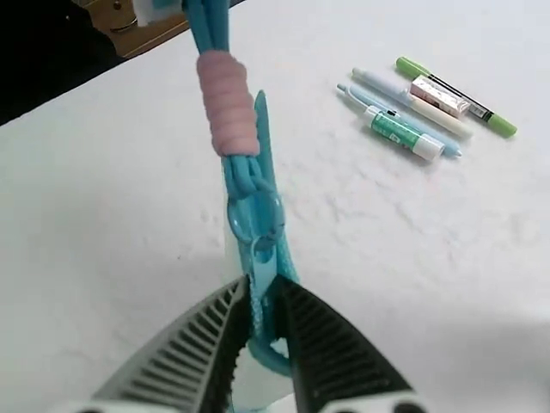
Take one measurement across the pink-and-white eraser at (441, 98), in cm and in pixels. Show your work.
Physical size ≈ 4.8 cm
Opposite edges: (413, 82), (464, 111)
Size in pixels = √((464 - 413)² + (111 - 82)²) = 59 px
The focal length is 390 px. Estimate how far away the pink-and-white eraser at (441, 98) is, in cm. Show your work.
Distance from the camera = focal length · physical size / size in pixels = 390 · 4.8 / 59 = 31.7 cm
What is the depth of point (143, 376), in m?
0.086
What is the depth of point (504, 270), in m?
0.281
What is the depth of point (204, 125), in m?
0.346
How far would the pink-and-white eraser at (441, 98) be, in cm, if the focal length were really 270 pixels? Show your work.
Distance from the camera = focal length · physical size / size in pixels = 270 · 4.8 / 59 = 22.0 cm
